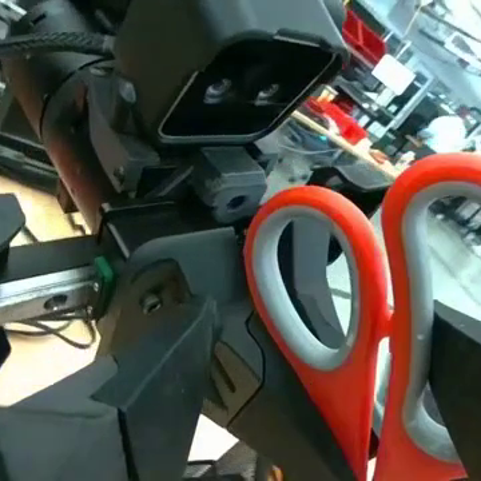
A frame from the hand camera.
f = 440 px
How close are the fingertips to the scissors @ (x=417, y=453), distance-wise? 4.0 centimetres
